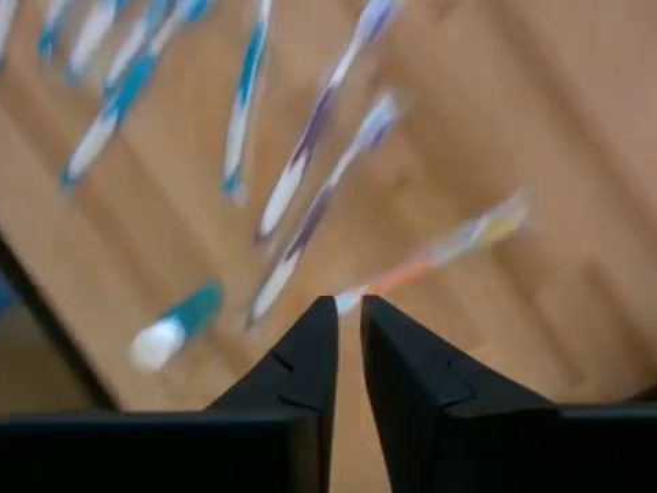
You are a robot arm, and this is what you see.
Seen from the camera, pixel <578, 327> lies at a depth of 0.326 meters.
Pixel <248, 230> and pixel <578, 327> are 0.252 meters apart.
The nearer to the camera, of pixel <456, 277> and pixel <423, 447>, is pixel <423, 447>.
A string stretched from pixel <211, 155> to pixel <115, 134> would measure 0.077 meters.
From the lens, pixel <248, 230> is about 0.338 meters away.
